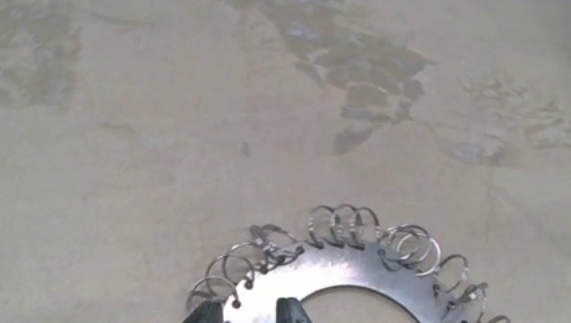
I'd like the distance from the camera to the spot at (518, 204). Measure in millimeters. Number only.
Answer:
349
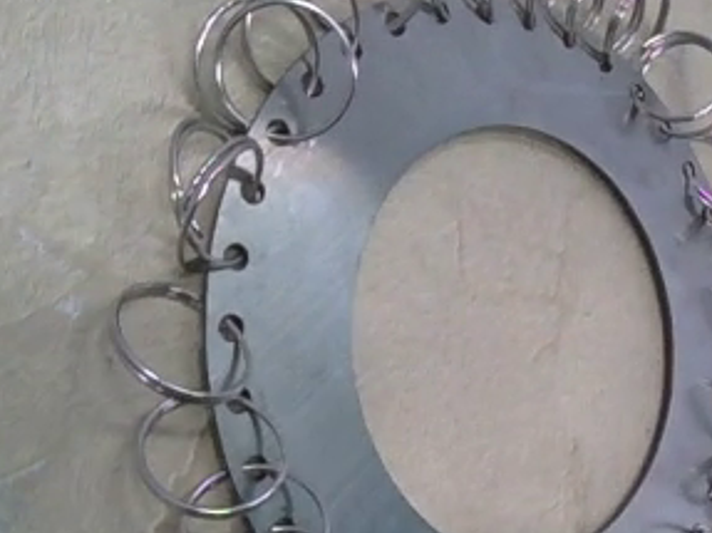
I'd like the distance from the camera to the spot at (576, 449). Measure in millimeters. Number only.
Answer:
217
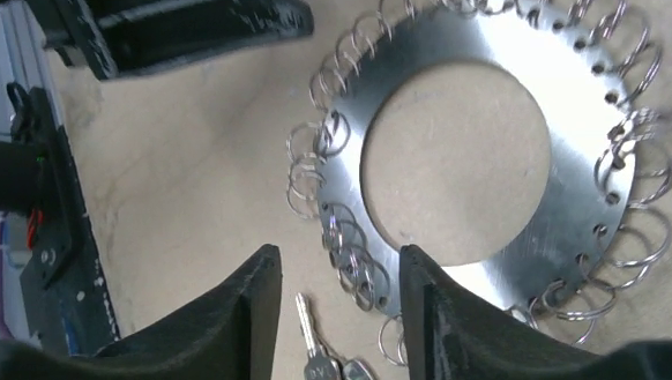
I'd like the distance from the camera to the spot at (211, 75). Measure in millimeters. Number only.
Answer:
326
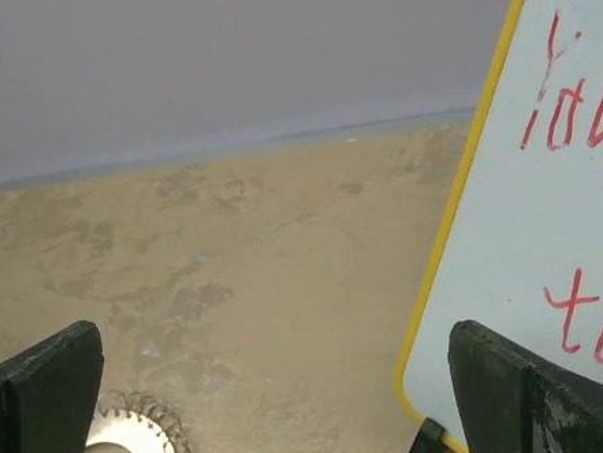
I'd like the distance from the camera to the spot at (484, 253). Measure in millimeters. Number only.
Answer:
319
